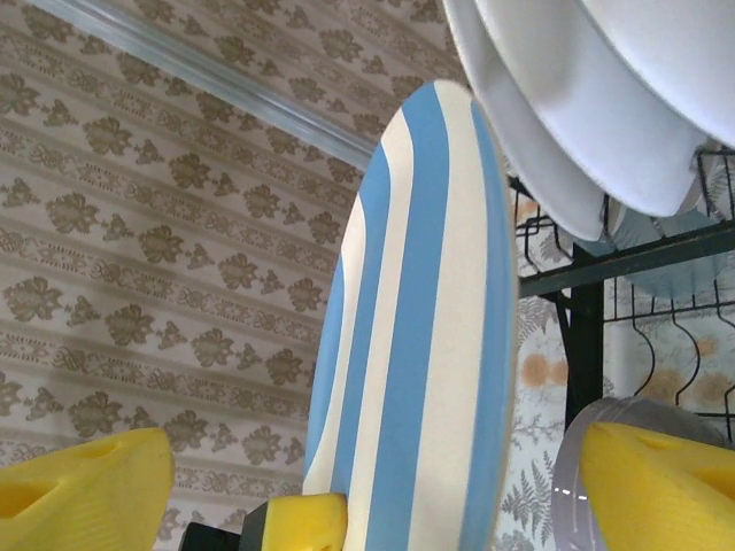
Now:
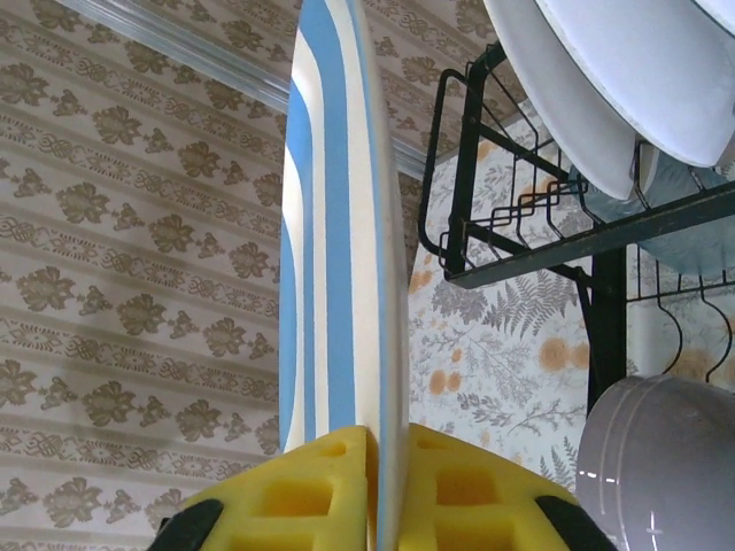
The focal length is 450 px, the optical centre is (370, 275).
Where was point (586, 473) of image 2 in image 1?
[561, 490]
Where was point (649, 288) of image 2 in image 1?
[625, 309]
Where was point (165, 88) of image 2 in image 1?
[157, 100]
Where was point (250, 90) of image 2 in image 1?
[242, 102]
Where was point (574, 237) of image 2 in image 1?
[550, 272]
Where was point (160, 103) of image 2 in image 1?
[151, 115]
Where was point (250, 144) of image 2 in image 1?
[241, 156]
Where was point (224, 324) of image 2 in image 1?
[212, 334]
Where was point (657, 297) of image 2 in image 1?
[632, 319]
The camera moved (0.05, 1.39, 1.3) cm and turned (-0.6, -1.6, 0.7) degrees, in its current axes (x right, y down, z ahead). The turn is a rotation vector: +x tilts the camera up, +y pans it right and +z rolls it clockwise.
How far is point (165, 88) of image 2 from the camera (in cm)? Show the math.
Same point in image 1: (157, 100)
Lens distortion: small
With the camera's turn undone = (157, 100) rotated by (0.6, 1.6, -0.7) degrees = (169, 99)
Disparity in y = 99 - 88 = 11 px
Pixels from centre = 99 - 275 = -176 px
Depth = (focal length * move down - pixels from centre * move ahead) / disparity = (450 * 1.39 - (-176) * 1.3) / 11 = (625.5 - (-228.8)) / 11 = 854.3 / 11 = 77.7 cm
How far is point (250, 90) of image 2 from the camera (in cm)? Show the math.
Same point in image 1: (242, 102)
Lens distortion: small
With the camera's turn undone = (242, 102) rotated by (0.6, 1.6, -0.7) degrees = (253, 99)
Disparity in y = 99 - 90 = 9 px, too small to triangulate
Depth by eye: about 82.8 cm
